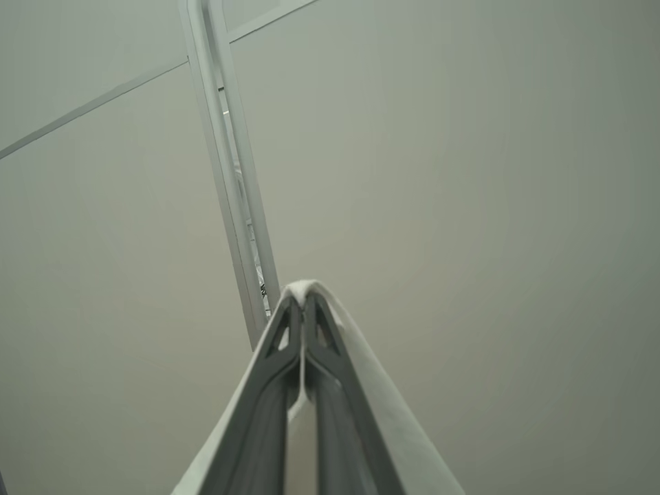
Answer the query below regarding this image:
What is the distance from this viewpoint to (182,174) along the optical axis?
60.3 centimetres

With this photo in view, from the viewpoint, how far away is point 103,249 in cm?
66.2

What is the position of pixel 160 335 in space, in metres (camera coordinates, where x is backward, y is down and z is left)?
(-0.652, 0.177, 0.341)

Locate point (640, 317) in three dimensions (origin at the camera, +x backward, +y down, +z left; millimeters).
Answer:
(-461, 90, -401)

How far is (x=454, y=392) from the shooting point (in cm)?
53.3

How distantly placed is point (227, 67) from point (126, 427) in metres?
0.77

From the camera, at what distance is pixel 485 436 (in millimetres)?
523

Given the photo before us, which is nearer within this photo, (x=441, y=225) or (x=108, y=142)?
(x=441, y=225)

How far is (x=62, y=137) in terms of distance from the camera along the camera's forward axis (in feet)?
2.16

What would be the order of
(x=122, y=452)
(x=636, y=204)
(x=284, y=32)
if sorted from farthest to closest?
(x=122, y=452) > (x=284, y=32) > (x=636, y=204)

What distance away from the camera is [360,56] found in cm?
53.2

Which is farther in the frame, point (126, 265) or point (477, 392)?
point (126, 265)

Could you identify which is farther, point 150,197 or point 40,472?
point 40,472

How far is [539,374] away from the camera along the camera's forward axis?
49.9 centimetres

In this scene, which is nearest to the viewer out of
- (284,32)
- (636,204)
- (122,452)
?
(636,204)

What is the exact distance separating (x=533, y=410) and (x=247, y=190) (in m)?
0.55

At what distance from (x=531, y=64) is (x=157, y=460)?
3.205ft

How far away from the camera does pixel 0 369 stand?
0.79 meters

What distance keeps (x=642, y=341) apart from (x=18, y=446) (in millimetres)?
1349

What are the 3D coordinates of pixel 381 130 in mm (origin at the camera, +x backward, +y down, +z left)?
(-533, -181, -79)

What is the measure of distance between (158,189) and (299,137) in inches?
11.33

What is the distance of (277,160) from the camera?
1.916 feet

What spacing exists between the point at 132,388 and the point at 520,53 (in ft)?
2.98
